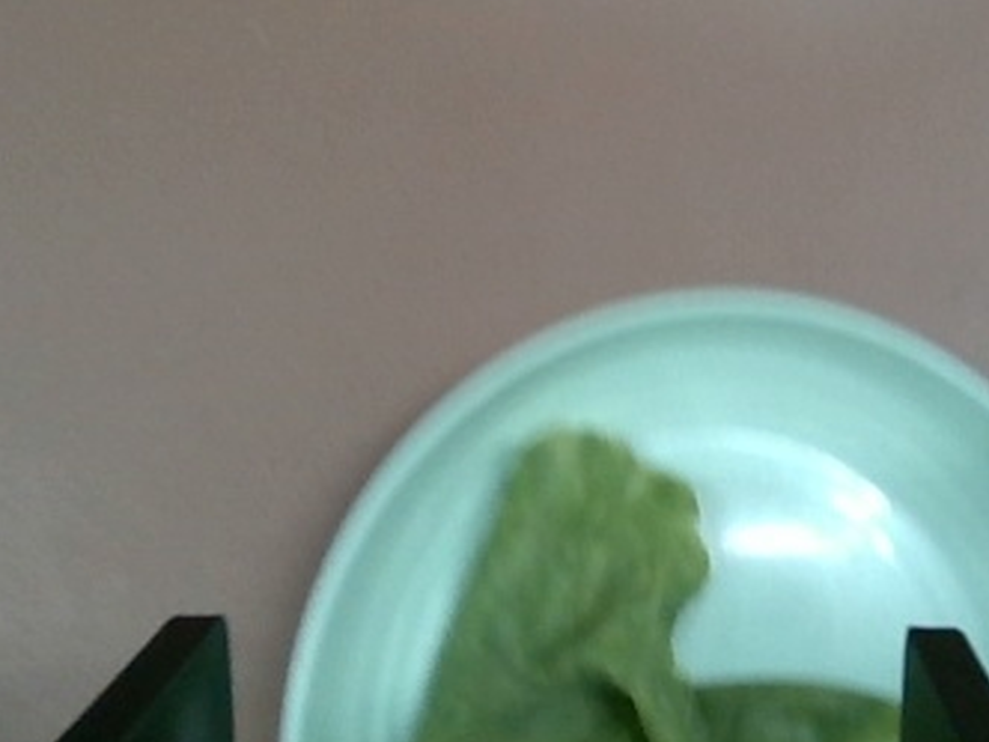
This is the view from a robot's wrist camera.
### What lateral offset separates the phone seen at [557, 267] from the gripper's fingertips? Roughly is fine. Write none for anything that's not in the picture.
none

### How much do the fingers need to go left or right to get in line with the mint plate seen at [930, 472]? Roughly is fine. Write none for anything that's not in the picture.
Right: 8 centimeters.

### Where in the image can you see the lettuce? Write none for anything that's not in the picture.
[573, 740]

